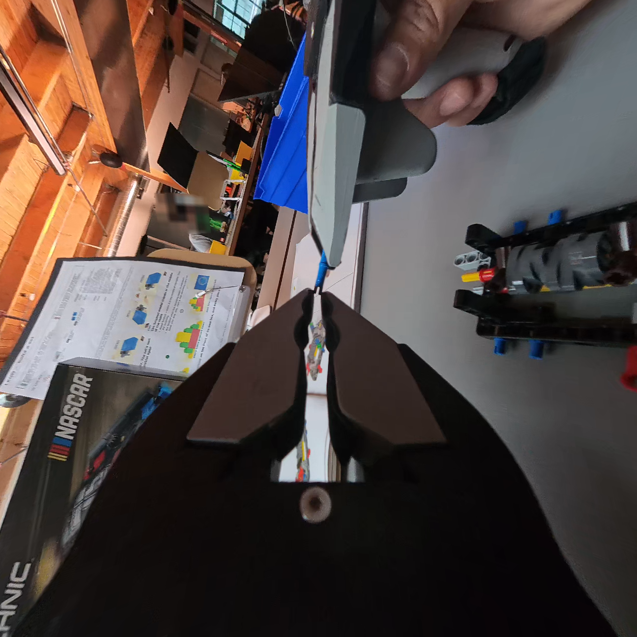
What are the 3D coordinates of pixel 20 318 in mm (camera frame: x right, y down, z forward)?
(-4734, 8, 4249)

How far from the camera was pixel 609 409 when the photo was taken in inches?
3.98

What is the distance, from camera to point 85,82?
425.7 cm

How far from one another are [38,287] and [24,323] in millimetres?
725

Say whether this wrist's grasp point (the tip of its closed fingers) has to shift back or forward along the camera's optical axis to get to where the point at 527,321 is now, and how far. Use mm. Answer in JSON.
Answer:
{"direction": "back", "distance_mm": 25}

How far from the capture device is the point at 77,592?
0.141 ft

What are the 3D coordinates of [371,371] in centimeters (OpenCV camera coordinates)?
(1.7, 1.7, 8.4)

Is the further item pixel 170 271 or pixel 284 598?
pixel 170 271

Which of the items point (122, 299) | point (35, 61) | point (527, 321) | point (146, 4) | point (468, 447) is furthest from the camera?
point (146, 4)

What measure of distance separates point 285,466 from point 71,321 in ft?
1.719

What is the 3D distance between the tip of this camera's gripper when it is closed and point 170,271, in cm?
48.3

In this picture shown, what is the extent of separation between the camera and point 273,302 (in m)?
0.565

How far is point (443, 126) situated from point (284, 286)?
0.356m

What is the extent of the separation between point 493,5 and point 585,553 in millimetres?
235

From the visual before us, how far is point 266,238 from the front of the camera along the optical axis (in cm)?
235.1

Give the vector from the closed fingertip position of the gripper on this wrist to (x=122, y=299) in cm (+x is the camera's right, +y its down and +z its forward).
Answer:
(-37.7, -2.2, 36.4)

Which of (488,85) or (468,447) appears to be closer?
(468,447)

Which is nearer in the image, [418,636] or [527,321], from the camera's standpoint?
[418,636]

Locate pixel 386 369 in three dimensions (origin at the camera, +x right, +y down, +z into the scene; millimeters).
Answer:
(21, 16, 85)

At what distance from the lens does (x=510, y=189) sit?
15.8cm

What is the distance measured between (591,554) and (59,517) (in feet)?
1.489

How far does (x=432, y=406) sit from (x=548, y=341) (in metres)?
0.082

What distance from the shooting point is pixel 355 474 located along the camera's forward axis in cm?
21.1

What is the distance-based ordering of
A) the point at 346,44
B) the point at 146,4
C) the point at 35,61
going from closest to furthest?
1. the point at 346,44
2. the point at 35,61
3. the point at 146,4

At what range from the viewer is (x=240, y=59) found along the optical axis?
0.775m

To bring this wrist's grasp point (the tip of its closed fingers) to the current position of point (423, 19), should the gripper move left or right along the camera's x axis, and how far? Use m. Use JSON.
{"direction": "right", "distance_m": 0.043}

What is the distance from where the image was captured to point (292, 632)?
1.46 inches
